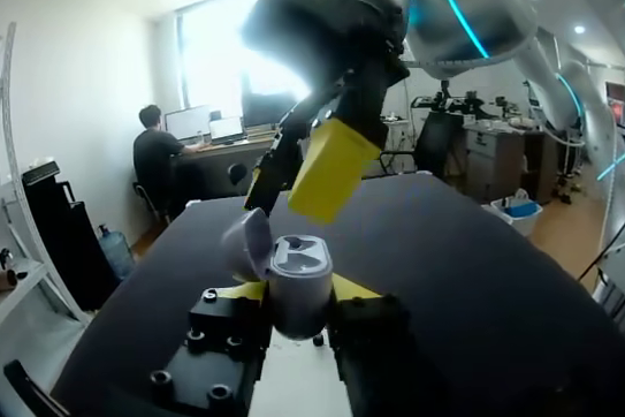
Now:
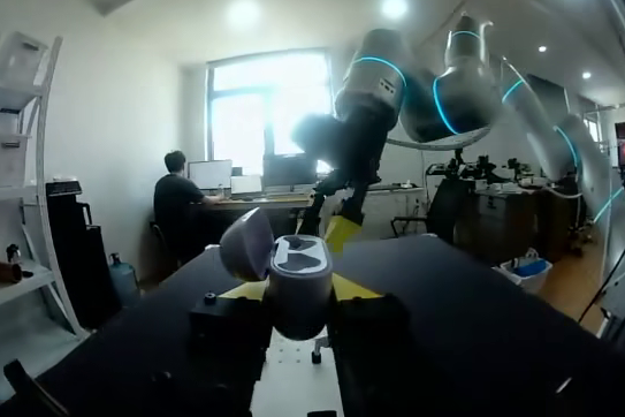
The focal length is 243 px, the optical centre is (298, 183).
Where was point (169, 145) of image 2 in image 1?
[142, 100]
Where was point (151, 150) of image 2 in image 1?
[123, 108]
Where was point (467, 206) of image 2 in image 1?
[456, 141]
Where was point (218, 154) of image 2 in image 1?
[194, 101]
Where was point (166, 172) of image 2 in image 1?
[142, 128]
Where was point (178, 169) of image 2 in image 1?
[155, 124]
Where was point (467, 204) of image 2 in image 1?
[456, 139]
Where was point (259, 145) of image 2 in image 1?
[236, 86]
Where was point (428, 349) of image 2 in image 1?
[441, 318]
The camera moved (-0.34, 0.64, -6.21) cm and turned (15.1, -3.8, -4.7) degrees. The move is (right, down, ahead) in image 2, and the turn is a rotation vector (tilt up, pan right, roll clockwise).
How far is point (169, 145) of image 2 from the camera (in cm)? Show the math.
In image 1: (142, 100)
Lens distortion: too large to triangulate
Estimated depth: about 256.9 cm
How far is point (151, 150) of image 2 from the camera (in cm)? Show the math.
In image 1: (123, 108)
Lens distortion: too large to triangulate
Estimated depth: about 222.7 cm
